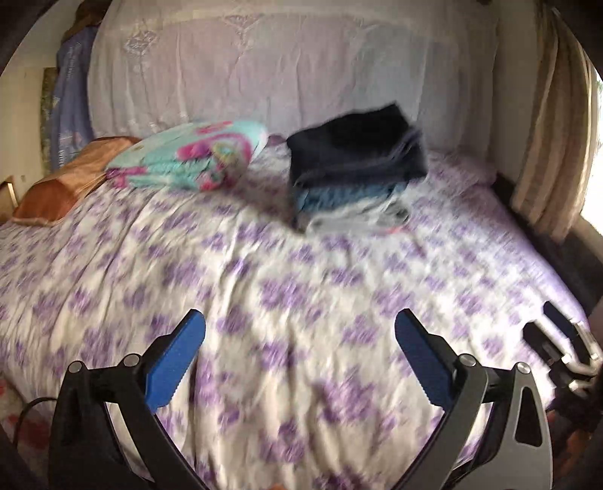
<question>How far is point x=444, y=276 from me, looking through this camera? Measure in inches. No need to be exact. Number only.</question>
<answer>14</answer>
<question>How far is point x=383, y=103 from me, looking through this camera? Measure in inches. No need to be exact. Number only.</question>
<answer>28</answer>
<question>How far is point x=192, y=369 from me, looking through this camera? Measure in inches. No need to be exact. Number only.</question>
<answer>8</answer>
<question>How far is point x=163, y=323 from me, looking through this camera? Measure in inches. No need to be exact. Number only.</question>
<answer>9</answer>
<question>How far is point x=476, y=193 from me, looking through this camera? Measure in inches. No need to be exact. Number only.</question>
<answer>28</answer>
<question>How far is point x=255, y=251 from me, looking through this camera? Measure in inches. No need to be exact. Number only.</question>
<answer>15</answer>
